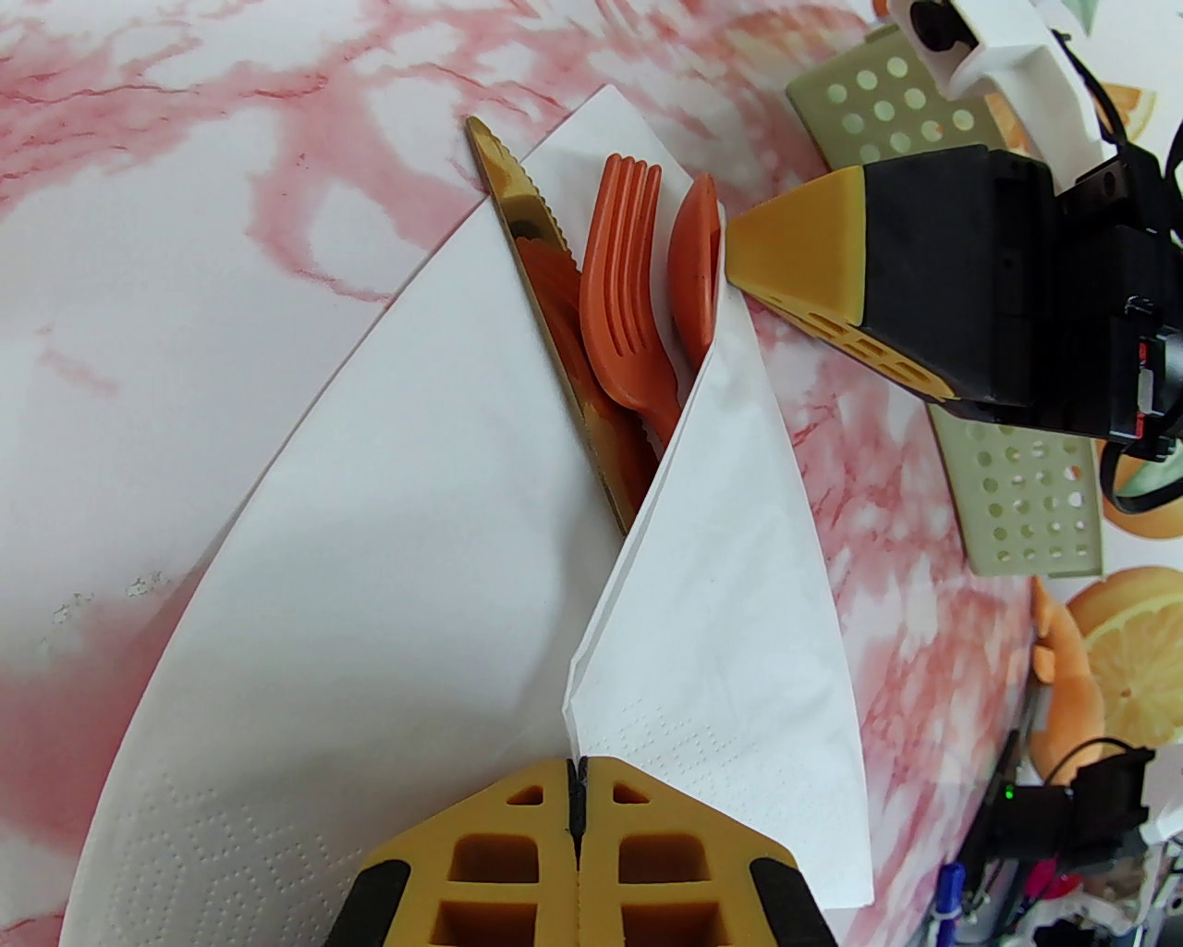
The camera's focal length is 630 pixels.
true width of the spoon: 0.011 meters.
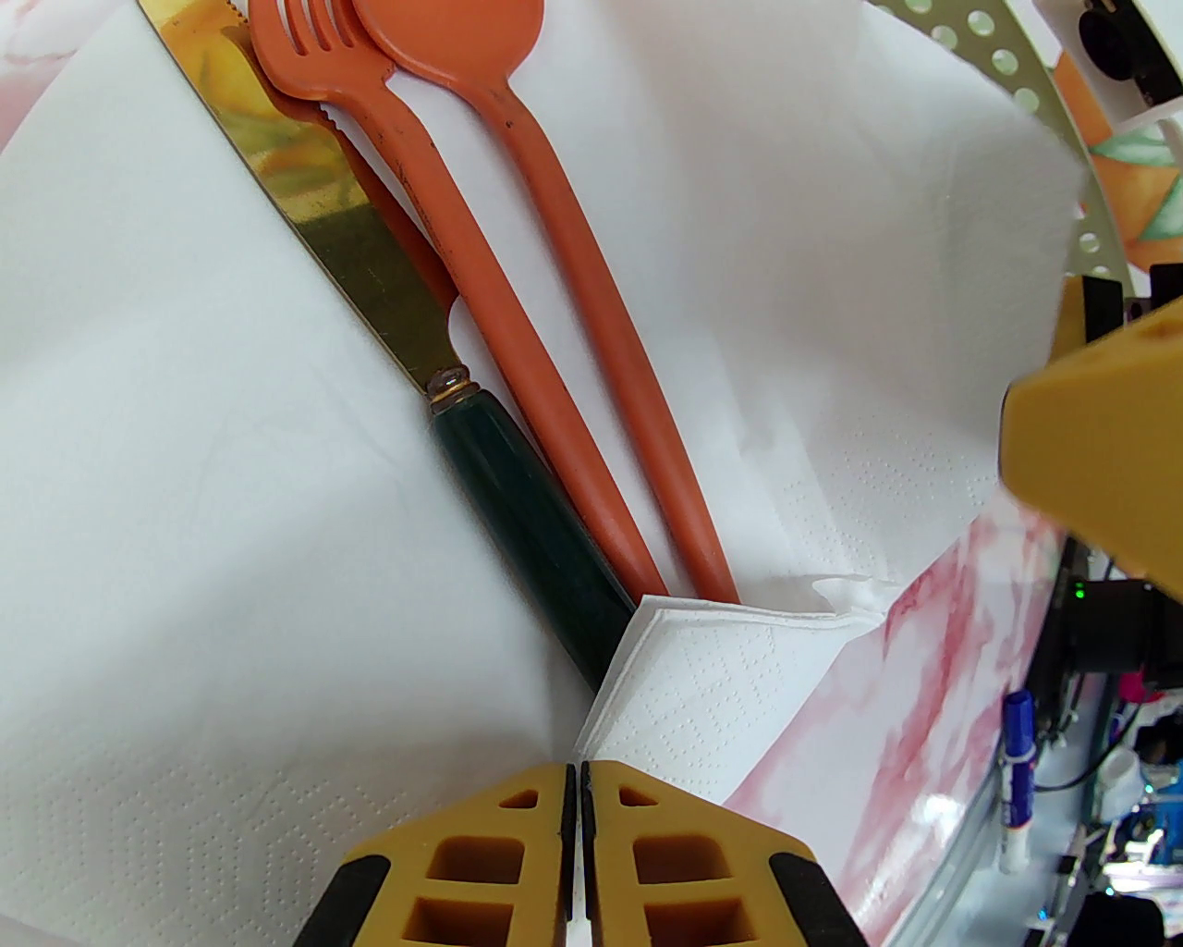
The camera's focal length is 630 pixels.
true width of the dark green handle: 0.011 meters.
